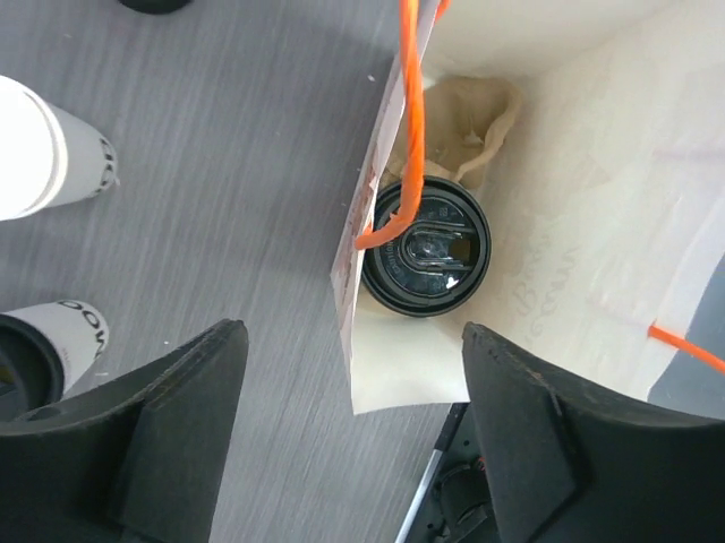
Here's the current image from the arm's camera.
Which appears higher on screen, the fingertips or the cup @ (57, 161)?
the cup @ (57, 161)
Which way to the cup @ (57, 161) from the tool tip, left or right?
left
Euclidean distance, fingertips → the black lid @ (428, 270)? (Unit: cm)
13.1
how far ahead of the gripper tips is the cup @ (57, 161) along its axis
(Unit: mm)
145
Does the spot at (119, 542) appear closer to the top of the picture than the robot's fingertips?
no
